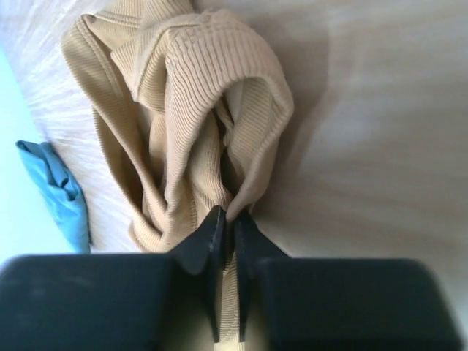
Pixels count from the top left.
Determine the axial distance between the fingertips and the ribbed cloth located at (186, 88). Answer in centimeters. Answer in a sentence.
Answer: The axial distance from the jaws to the ribbed cloth is 0.7 cm.
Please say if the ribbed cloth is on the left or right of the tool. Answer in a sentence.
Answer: With the gripper as reference, the ribbed cloth sits to the left.
